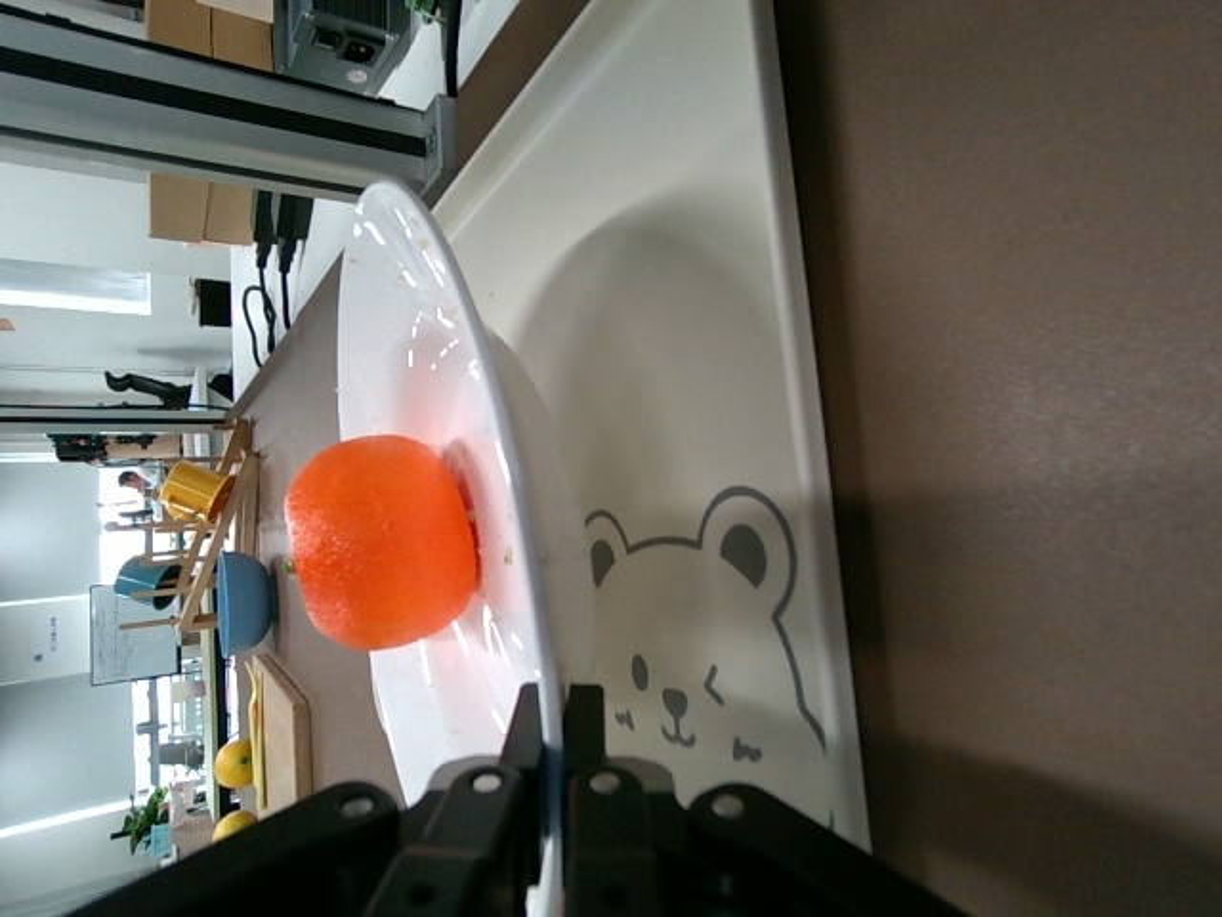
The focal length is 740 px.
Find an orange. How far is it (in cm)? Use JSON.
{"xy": [375, 511], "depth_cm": 22.8}
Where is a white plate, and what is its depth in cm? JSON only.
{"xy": [426, 373], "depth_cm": 24.8}
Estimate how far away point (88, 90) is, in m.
0.293
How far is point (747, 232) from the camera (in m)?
0.184
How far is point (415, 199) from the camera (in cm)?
18.7
